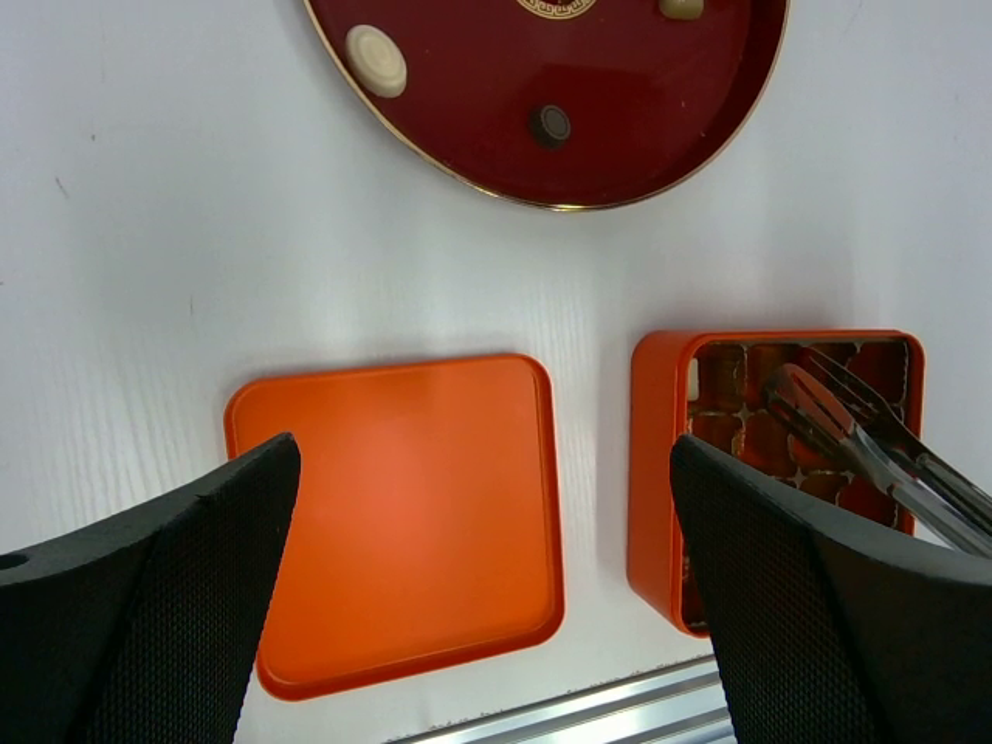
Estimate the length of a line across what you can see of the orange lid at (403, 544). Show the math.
Physical span ≈ 18.7 cm
Opposite edges: (383, 367), (418, 672)
Span in pixels = √((418 − 383)² + (672 − 367)²) = 307 px
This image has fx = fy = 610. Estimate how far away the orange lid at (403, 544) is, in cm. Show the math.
Depth = focal length × physical span ÷ span in pixels = 610 × 18.7 ÷ 307 = 37.2 cm
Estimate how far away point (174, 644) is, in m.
0.091
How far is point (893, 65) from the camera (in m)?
0.433
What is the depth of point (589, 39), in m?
0.363
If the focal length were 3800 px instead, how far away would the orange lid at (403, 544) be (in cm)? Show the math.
Depth = focal length × physical span ÷ span in pixels = 3800 × 18.7 ÷ 307 = 231.5 cm
